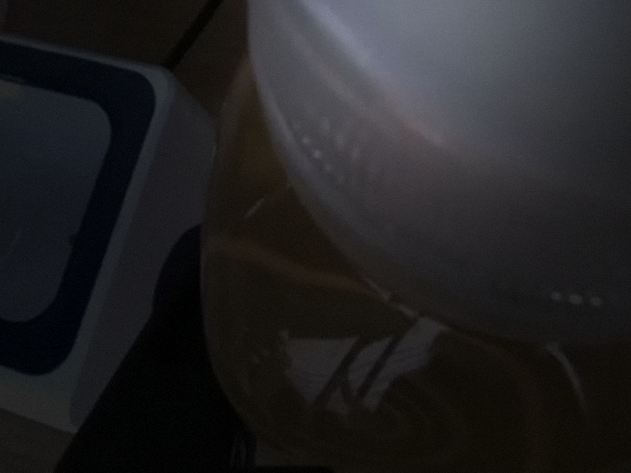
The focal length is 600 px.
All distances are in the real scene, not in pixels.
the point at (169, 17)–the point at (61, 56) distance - 9.1 cm
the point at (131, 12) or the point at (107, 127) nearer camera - The point at (107, 127)
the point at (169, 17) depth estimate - 26.2 cm
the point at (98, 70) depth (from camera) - 17.7 cm
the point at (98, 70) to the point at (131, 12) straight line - 10.5 cm
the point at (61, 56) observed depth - 18.1 cm
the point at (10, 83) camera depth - 18.2 cm
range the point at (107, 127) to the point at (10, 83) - 3.6 cm
